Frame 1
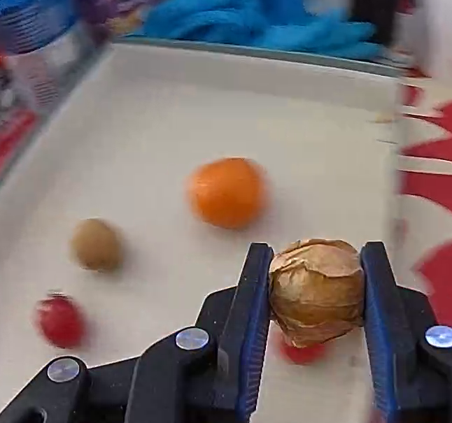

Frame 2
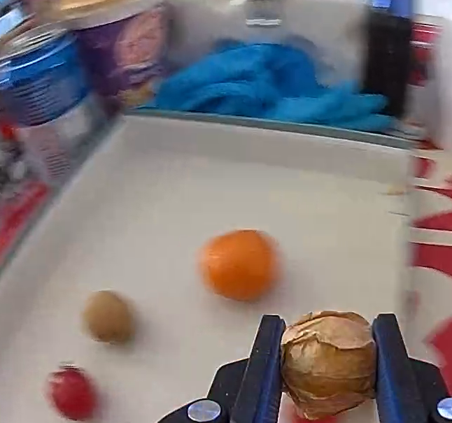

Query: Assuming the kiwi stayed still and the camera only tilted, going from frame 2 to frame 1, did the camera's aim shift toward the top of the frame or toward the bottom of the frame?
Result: toward the bottom of the frame
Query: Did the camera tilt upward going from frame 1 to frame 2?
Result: yes
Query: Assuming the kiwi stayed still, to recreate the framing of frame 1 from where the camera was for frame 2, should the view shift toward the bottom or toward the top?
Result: toward the bottom
